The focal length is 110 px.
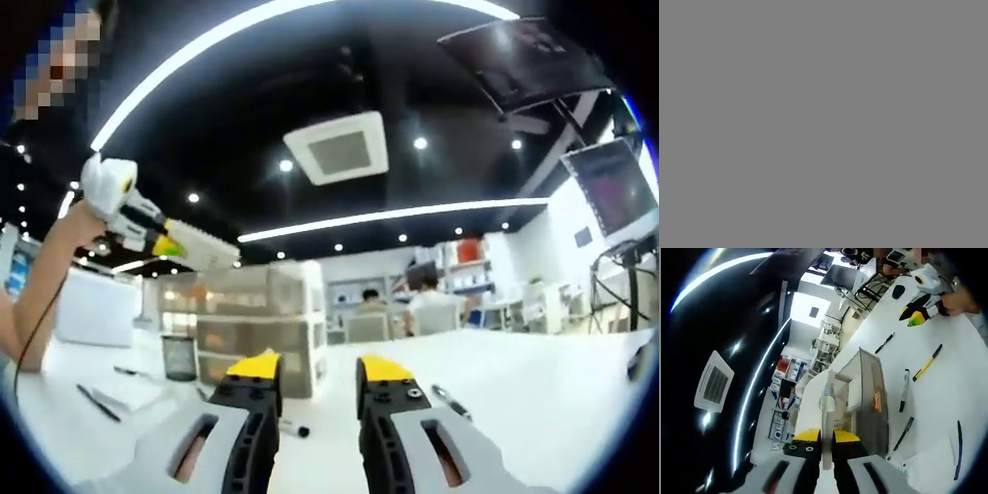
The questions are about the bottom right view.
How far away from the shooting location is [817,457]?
2.41 inches

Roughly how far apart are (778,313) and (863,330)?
4.12 meters

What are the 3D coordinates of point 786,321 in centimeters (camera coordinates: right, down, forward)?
(-191.6, -262.4, 433.3)

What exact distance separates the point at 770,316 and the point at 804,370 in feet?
10.33

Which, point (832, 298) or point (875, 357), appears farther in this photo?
point (832, 298)

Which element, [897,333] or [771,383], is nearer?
[897,333]

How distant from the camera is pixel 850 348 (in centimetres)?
79.3

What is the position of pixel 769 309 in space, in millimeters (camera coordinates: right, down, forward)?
(-1924, -2294, 2728)

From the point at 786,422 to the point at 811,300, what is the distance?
553.9cm

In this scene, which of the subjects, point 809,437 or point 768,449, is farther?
point 768,449

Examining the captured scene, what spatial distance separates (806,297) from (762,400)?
5.03 m

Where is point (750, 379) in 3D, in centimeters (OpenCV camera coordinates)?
(-253.3, 4.6, 295.6)

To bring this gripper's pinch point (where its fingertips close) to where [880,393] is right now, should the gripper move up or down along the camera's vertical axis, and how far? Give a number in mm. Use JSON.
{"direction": "up", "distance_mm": 24}

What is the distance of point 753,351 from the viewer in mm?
2766

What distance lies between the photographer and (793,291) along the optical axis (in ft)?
10.80

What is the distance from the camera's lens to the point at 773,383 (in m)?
4.74

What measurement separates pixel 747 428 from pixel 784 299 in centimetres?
536.8

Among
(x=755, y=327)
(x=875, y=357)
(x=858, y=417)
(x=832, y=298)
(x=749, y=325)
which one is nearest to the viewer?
(x=875, y=357)

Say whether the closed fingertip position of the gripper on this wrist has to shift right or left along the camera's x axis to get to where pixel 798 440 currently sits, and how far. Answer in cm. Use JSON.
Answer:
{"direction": "left", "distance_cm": 2.2}

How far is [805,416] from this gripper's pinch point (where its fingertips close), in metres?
0.20

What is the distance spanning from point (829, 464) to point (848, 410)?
0.18 metres

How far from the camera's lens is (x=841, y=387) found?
0.964 feet

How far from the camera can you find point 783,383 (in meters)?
2.70

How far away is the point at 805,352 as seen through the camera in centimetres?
579.7

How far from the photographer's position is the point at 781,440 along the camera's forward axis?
4073mm

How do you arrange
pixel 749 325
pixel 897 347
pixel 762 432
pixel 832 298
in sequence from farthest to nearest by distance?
1. pixel 762 432
2. pixel 832 298
3. pixel 749 325
4. pixel 897 347

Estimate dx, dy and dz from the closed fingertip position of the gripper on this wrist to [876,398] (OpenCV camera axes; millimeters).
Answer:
(83, -19, 34)
